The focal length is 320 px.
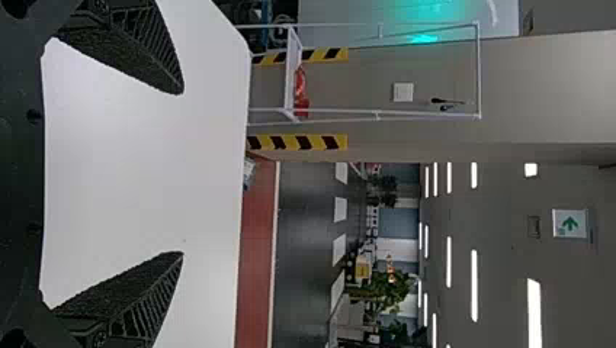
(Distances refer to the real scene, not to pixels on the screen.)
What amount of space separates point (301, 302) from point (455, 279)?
483.0 cm

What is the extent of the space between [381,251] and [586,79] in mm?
12152

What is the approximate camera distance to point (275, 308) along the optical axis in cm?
322.9

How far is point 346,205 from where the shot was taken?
27.784ft

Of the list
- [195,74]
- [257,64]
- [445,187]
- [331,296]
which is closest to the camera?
[195,74]

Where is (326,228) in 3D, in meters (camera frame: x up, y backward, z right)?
(-1.044, -5.914, 0.337)

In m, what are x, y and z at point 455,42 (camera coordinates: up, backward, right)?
(0.849, -2.032, 0.958)

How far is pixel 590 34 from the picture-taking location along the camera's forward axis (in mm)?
1825

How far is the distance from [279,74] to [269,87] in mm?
119

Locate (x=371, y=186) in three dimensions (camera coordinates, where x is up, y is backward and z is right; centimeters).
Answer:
(-58.4, -1362.9, 272.3)

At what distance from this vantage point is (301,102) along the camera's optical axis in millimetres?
2071

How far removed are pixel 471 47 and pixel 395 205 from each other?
38.830 ft

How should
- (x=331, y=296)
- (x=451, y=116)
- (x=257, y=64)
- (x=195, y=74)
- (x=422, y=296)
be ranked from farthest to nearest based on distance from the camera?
(x=422, y=296)
(x=331, y=296)
(x=257, y=64)
(x=451, y=116)
(x=195, y=74)

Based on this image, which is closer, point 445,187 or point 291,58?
point 291,58

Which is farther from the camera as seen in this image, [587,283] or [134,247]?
[587,283]

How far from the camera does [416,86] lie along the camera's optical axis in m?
2.061

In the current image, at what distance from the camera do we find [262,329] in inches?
113.24

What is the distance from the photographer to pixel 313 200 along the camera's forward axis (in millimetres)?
4840

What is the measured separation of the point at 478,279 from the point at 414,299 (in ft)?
21.285

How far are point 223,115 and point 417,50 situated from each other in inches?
75.88

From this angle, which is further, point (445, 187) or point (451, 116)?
point (445, 187)

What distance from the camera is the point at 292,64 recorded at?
1.989 metres

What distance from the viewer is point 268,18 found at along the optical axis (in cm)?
227.1
